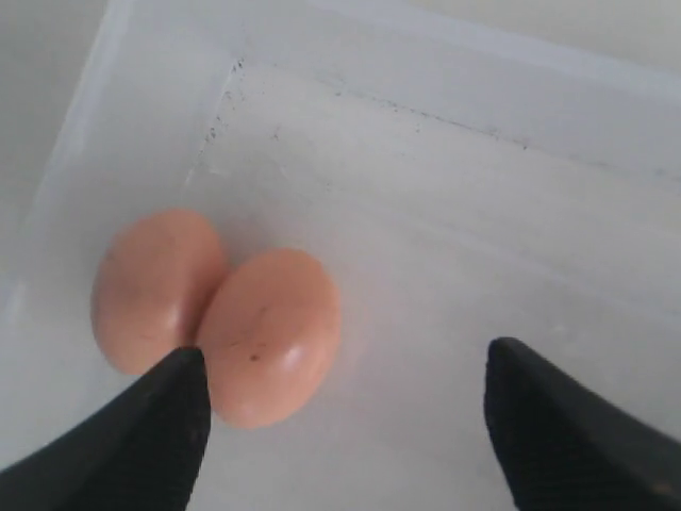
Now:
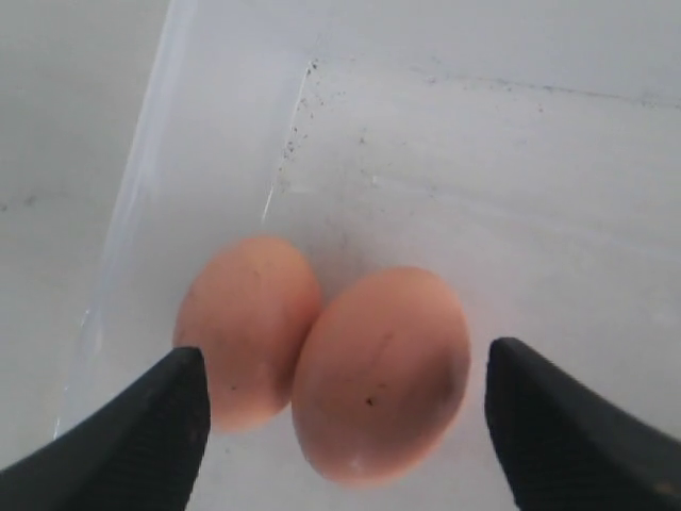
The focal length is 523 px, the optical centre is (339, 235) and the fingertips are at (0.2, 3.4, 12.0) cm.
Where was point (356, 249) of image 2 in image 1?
[261, 228]
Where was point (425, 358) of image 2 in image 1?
[302, 325]
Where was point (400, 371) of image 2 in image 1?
[282, 335]
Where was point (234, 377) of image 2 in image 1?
[147, 329]
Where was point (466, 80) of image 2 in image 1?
[364, 97]
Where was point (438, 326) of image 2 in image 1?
[316, 299]
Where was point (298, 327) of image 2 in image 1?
[204, 290]
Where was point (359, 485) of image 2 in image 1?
[248, 426]
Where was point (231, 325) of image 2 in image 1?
[146, 285]
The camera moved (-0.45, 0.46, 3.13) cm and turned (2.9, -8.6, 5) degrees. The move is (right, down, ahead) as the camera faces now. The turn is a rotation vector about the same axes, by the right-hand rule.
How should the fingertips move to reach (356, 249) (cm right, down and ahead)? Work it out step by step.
Match in image 1: (261, 228)
Lens distortion: small
Without the rotation = (261, 228) rotated by (-2.9, 8.6, -5) degrees = (341, 258)
Shift in x = 341 - 356 = -15 px
Pixels from centre = 341 - 339 = 2 px
Depth = (focal length * move right - pixels from centre * move ahead) / shift = (523 * (-0.45) - 2 * 3.13) / (-15) = (-235.35 - 6.26) / (-15) = -241.61 / (-15) = 16.1 cm
Right of the camera = (x - centre x) * depth / focal length = (356 - 339) * 16.1 / 523 = 0.5 cm
Down from the camera = (y - centre y) * depth / focal length = (249 - 235) * 16.1 / 523 = 0.4 cm
Offset = (right, down, depth) - fingertips = (0.5, 0.4, 16.1) - (0.2, 3.4, 12.0) = (0.3, -3.0, 4.1) cm
Would the fingertips close on that exact spot? no
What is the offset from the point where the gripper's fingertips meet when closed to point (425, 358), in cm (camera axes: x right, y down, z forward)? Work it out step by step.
Match in image 1: (302, 325)
Lens distortion: small
Without the rotation = (302, 325) rotated by (-2.9, 8.6, -5) degrees = (390, 352)
Shift in x = 390 - 425 = -35 px
Pixels from centre = 390 - 339 = 51 px
Depth = (focal length * move right - pixels from centre * move ahead) / shift = (523 * (-0.45) - 51 * 3.13) / (-35) = (-235.35 - 159.63) / (-35) = -394.98 / (-35) = 11.3 cm
Right of the camera = (x - centre x) * depth / focal length = (425 - 339) * 11.3 / 523 = 1.9 cm
Down from the camera = (y - centre y) * depth / focal length = (358 - 235) * 11.3 / 523 = 2.7 cm
Offset = (right, down, depth) - fingertips = (1.9, 2.7, 11.3) - (0.2, 3.4, 12.0) = (1.7, -0.7, -0.7) cm
Would the fingertips close on that exact spot? yes
